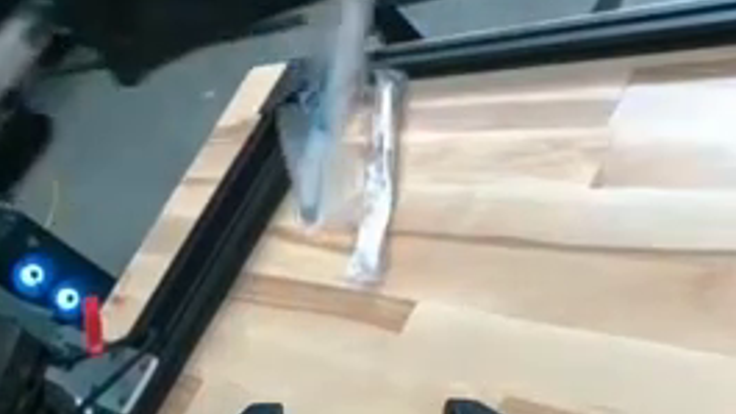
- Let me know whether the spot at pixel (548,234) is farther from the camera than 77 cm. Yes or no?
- no
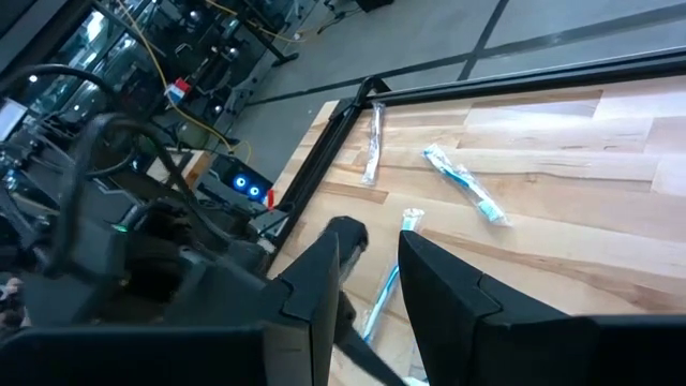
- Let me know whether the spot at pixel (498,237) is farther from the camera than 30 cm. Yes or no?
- yes
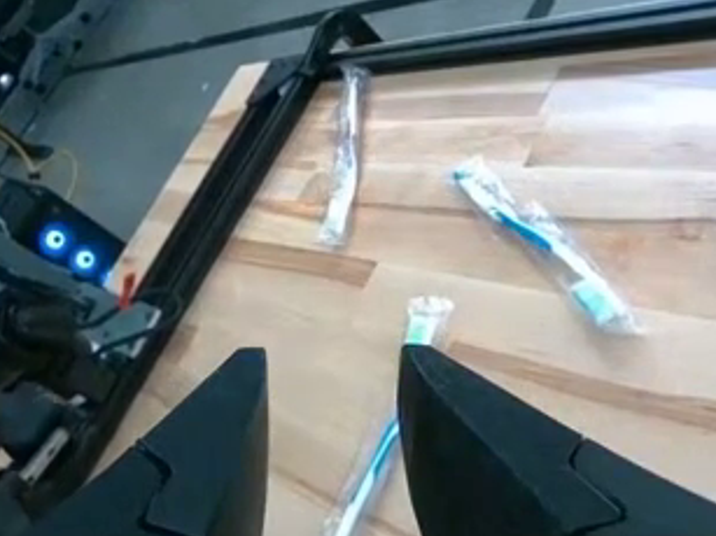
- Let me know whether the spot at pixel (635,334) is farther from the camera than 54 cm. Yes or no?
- no
